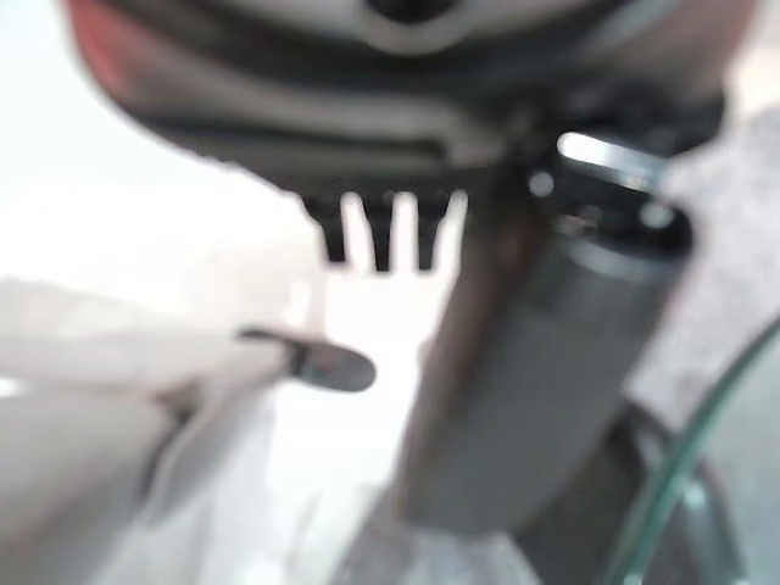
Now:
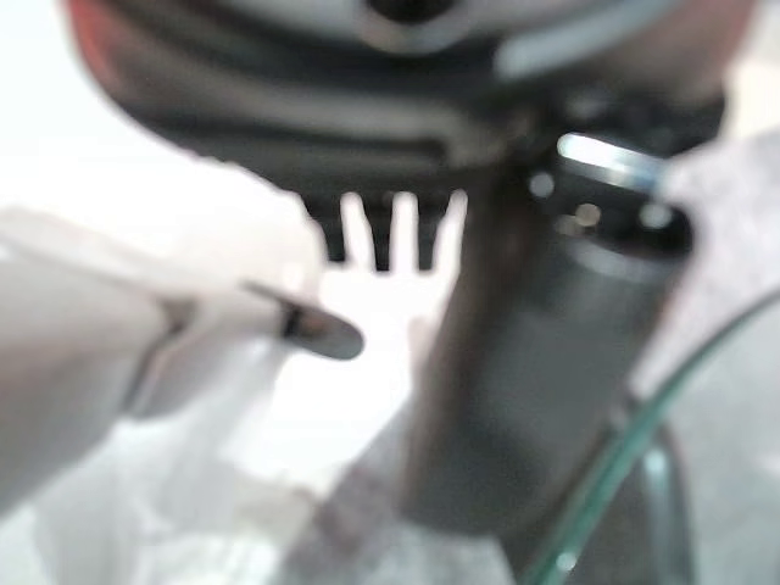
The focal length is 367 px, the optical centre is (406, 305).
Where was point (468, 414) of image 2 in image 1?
on the gripper
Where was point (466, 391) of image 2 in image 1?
on the gripper
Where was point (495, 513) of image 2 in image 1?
on the gripper
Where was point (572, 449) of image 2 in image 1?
on the gripper
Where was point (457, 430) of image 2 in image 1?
on the gripper
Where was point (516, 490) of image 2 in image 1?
on the gripper
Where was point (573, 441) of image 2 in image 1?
on the gripper
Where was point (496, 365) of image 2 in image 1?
on the gripper
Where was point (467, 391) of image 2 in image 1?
on the gripper
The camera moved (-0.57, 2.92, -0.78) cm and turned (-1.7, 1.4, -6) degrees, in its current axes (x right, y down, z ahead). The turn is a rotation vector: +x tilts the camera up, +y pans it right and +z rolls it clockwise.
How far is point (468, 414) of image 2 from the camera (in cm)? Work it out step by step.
Same point in image 1: it moves with the camera, so can't triangulate
Depth by eye ≈ 6.6 cm
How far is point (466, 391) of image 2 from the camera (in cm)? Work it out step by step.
Same point in image 1: it moves with the camera, so can't triangulate
Depth by eye ≈ 6.4 cm
